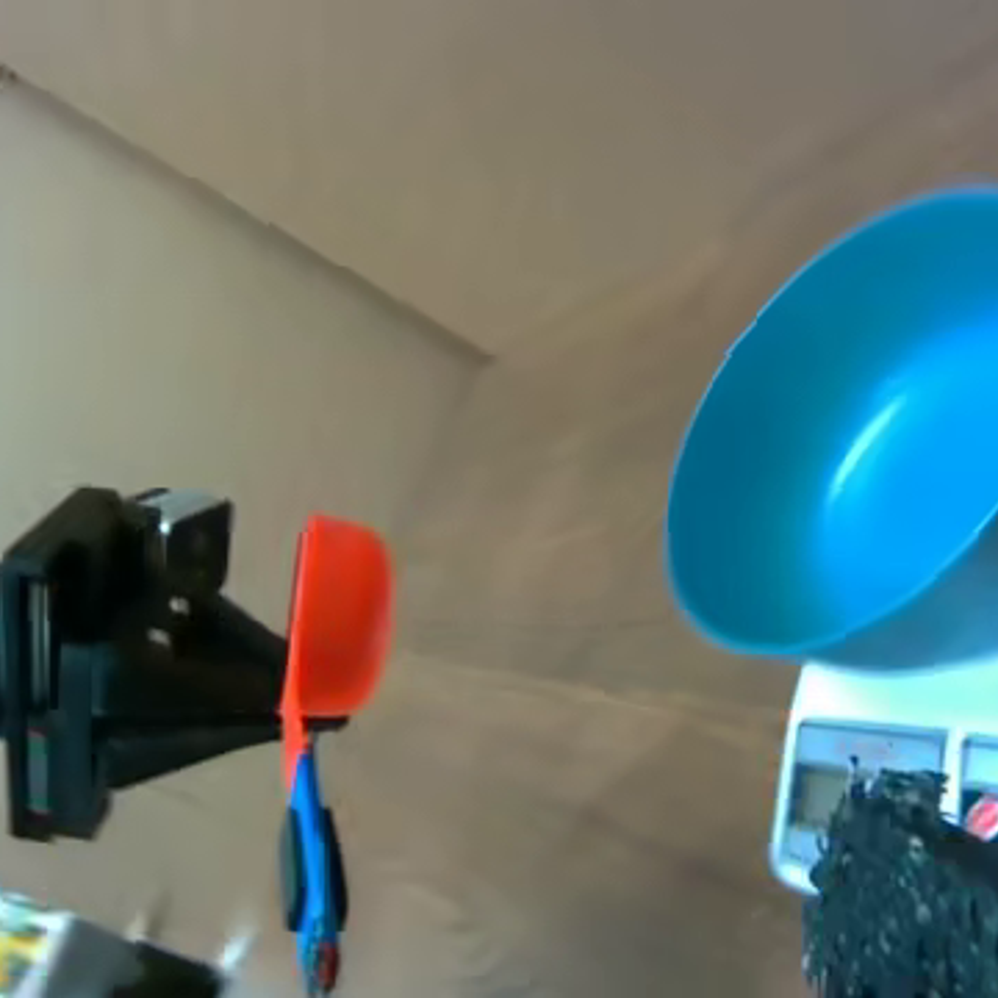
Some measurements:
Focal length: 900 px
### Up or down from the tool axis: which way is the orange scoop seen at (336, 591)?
down

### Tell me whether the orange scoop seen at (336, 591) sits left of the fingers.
yes

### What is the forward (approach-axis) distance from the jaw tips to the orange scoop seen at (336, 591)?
14.9 cm

